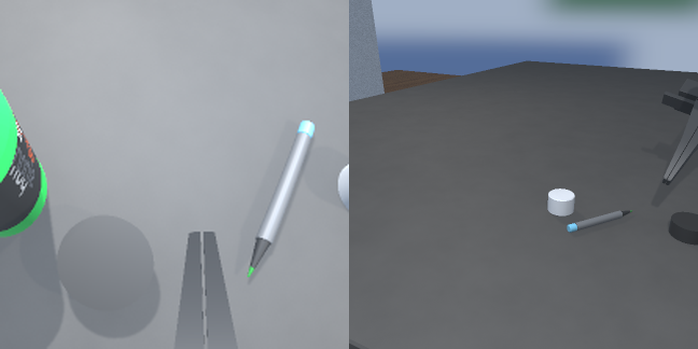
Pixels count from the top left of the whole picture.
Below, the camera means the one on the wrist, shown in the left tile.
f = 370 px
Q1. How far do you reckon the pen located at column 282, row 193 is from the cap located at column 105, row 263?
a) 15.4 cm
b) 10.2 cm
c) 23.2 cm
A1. b

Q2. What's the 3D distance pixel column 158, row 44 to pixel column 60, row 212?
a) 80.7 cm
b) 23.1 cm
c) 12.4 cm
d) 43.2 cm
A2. c

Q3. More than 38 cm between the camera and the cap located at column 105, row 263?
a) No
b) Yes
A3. a

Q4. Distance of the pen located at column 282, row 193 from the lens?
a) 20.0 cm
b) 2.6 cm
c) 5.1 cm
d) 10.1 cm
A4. a

